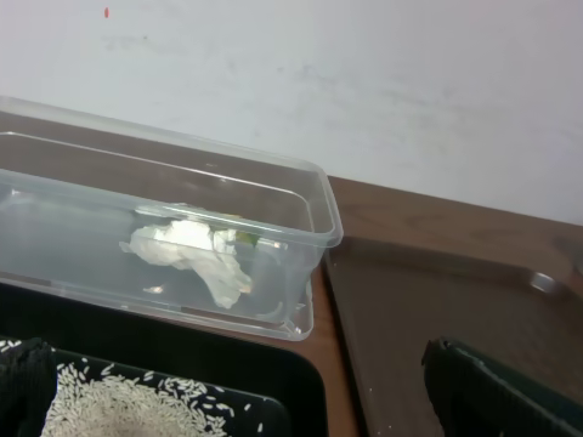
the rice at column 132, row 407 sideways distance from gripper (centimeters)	left by 6.5
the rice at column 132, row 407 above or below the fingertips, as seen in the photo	below
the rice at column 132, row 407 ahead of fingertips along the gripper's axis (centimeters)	9.7
